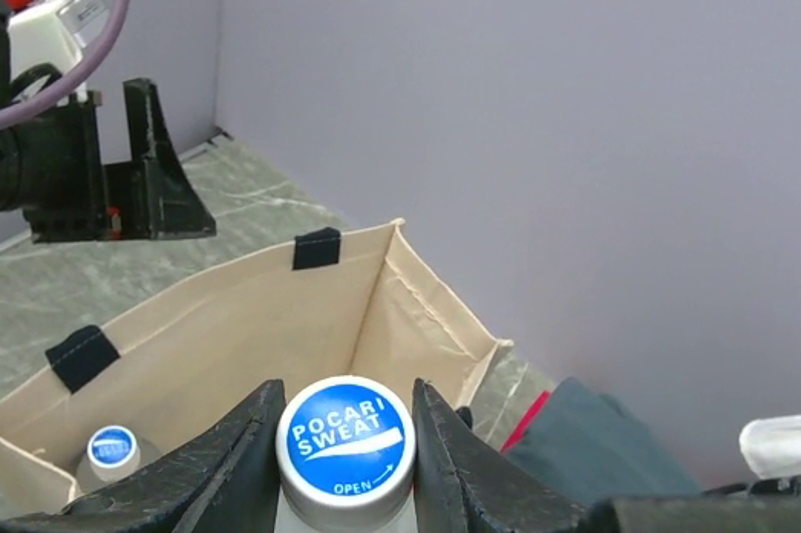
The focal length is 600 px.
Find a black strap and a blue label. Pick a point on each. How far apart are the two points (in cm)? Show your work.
Black strap: at (86, 354), depth ≈ 37.2 cm
Blue label: at (345, 435), depth ≈ 12.4 cm
Difference across the image ≈ 17.0 cm
Depth difference = 37.2 − 12.4 = 24.8 cm
Straight-line distance = √(difference across the image² + depth difference²) = √(17.0² + 24.8²) = 30.1 cm
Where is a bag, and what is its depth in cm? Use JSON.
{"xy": [314, 308], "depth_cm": 51.6}
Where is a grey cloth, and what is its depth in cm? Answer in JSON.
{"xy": [587, 447], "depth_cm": 63.1}
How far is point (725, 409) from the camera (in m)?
0.626
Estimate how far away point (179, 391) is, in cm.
47.6
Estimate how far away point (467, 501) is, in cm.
7.7
